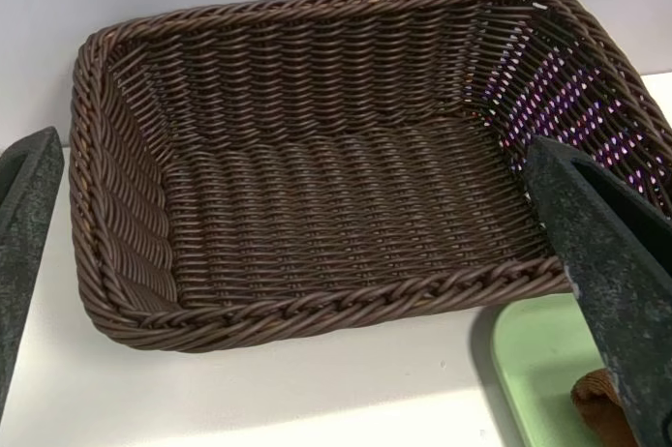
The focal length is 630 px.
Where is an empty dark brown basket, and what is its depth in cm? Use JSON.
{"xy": [303, 307], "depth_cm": 26.2}
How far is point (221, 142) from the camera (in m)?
0.421
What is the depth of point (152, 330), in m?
0.258
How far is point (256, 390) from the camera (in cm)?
33.8
